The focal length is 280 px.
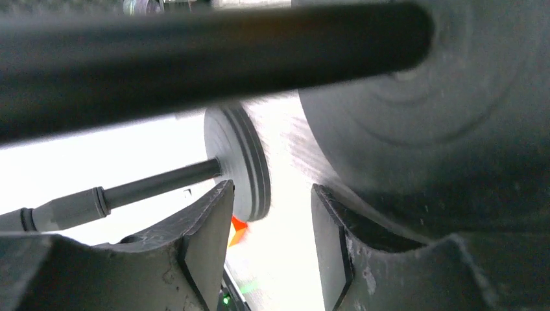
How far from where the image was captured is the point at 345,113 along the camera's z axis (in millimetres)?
90

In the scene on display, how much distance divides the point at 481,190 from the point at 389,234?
0.085 ft

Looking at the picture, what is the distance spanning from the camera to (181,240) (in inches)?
2.84

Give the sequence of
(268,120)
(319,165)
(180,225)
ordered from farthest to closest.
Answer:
1. (268,120)
2. (319,165)
3. (180,225)

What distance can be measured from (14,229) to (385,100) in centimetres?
22.6

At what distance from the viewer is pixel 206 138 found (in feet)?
0.806

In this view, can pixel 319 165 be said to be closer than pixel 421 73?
No

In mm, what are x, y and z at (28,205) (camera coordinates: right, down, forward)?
(-443, 87, 496)

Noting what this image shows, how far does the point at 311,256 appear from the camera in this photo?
0.572ft

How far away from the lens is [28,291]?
32mm

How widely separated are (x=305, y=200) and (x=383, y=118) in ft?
0.309

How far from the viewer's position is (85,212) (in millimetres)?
188

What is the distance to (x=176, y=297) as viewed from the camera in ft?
0.223

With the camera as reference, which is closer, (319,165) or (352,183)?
(352,183)

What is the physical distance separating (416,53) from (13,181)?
0.633 meters

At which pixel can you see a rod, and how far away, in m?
(165, 183), 0.216 m

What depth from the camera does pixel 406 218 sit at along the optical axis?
0.272 ft

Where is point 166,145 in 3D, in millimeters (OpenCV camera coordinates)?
(-227, -23, 577)
